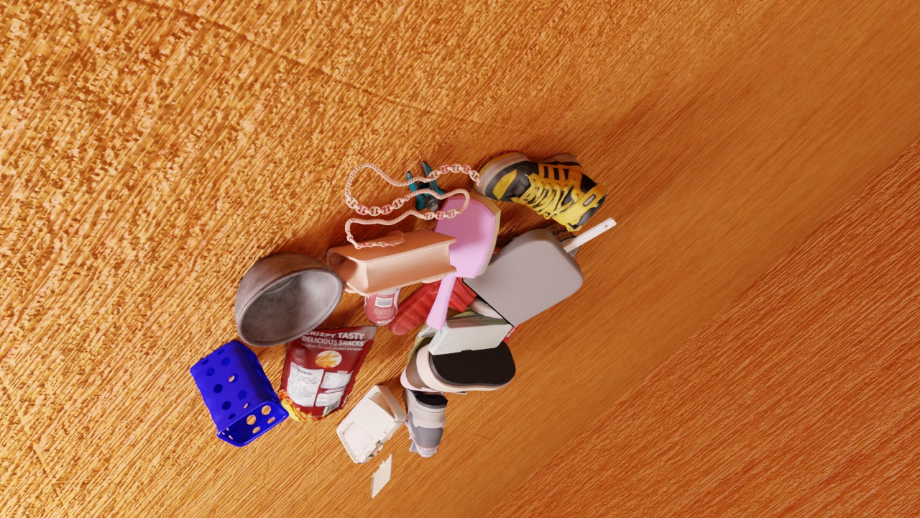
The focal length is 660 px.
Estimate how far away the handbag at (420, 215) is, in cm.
90.1
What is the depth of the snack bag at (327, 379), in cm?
107.5
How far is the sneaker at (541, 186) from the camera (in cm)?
102.1
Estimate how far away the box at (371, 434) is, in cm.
128.8
